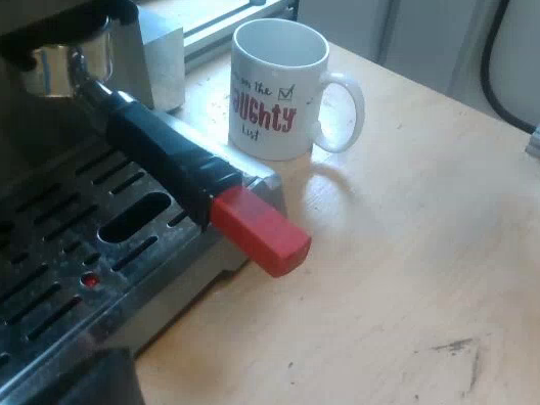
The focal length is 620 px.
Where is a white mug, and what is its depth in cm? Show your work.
Position in the image: (280, 84)
Opposite edges: (296, 21), (296, 158)
Apparent size = 158 - 21 = 137 px
Physical size ~ 11.7 cm
Depth = focal length * physical size / apparent size = 620 * 11.7 / 137 = 52.9 cm
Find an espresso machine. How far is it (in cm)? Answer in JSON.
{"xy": [125, 65], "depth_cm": 45.0}
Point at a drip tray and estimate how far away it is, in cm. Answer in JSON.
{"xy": [65, 279], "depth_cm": 35.8}
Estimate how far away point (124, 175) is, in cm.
42.7
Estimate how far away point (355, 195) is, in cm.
54.1
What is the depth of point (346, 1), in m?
1.369
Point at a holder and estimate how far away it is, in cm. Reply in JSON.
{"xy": [147, 135], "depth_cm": 30.4}
